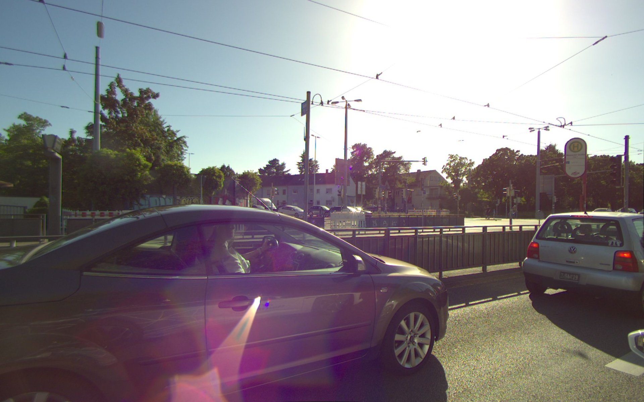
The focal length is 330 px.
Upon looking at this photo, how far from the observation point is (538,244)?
18.4ft

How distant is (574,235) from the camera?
17.6ft

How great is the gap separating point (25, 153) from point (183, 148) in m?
19.0

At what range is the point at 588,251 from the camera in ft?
16.3

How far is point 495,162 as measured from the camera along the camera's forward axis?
66.6 meters

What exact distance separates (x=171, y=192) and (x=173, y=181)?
82 centimetres

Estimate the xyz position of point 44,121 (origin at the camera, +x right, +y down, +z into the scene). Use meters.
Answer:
(-31.31, -8.87, 36.95)

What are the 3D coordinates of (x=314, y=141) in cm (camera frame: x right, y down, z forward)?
(-166, -975, 5372)

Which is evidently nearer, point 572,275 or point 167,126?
point 572,275

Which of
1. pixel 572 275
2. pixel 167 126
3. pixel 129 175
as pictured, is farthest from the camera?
pixel 167 126

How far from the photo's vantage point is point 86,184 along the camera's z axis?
19.1 m

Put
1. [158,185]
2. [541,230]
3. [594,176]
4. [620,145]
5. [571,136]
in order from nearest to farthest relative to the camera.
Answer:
1. [541,230]
2. [571,136]
3. [620,145]
4. [158,185]
5. [594,176]

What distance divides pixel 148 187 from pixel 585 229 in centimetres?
2244

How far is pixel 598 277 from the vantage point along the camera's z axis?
4755 mm

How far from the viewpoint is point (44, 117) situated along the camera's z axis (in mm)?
37461

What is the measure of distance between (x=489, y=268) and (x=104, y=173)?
2054 centimetres

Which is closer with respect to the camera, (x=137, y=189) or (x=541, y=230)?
(x=541, y=230)

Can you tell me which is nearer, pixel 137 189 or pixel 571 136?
pixel 571 136

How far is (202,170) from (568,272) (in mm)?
23022

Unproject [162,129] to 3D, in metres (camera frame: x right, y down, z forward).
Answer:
(-22.54, -9.90, 46.07)

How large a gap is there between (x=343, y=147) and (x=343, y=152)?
53 cm

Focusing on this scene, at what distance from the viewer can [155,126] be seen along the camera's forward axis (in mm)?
44861

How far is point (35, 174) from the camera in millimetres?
37617
